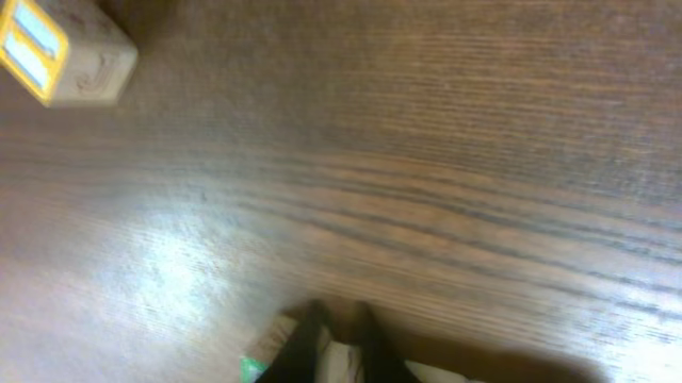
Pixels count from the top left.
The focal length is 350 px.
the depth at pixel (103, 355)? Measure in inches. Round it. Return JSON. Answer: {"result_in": 9}
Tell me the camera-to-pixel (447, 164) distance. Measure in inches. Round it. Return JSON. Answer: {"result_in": 5}
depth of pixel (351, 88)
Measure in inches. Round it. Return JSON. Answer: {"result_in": 5}
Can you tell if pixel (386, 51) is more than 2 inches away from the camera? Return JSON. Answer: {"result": true}
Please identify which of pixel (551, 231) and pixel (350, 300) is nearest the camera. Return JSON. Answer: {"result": "pixel (551, 231)"}
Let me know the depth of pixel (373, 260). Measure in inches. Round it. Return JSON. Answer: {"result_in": 6}
